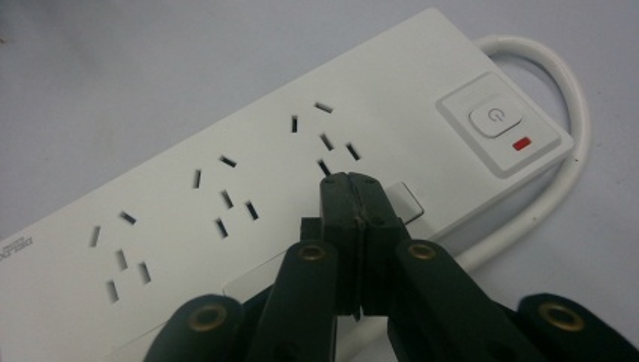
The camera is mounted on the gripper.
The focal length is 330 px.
Relative to the camera, point (413, 118) sits at a depth of 12.7 centimeters.
Comparing point (162, 144) and point (492, 144), the smaller distance from the camera belongs to point (492, 144).
Seen from the camera, of point (146, 97) and point (284, 190) the further one is point (146, 97).
Point (599, 214) lies at a distance from point (469, 154) of about 6.3 centimeters.
In camera coordinates, point (599, 214) has a depth of 13.0 centimeters.
